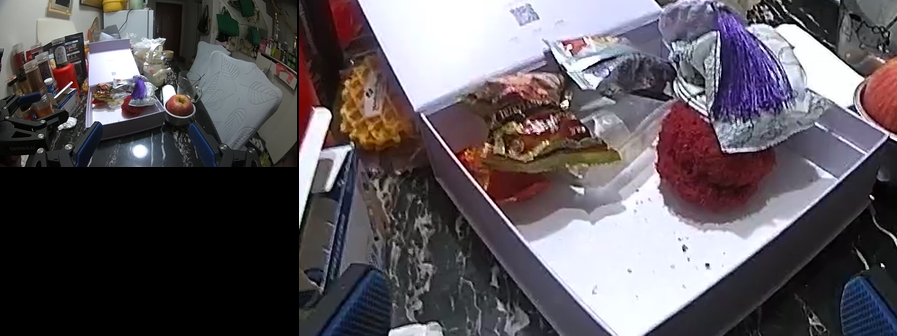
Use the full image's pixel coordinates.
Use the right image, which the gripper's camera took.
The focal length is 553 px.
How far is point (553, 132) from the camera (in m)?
0.334
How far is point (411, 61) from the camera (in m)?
0.381
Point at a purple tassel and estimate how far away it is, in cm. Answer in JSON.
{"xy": [745, 66], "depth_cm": 33.4}
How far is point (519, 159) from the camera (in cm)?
32.8
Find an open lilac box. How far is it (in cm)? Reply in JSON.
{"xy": [604, 247], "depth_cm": 33.1}
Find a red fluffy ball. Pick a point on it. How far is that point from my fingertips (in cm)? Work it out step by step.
Where the fingertips would meet: pixel (609, 252), depth: about 13.1 cm
Red fluffy ball: pixel (708, 171), depth: about 33.1 cm
Forward = object depth - fingertip depth = 33.1 - 13.1 = 20.0 cm
Right of the fingertips: about 6.0 cm
Down from the fingertips: about 0.4 cm
Total distance = sqrt(forward^2 + right^2 + down^2) = sqrt(20.0^2 + 6.0^2 + 0.4^2) = 20.9 cm
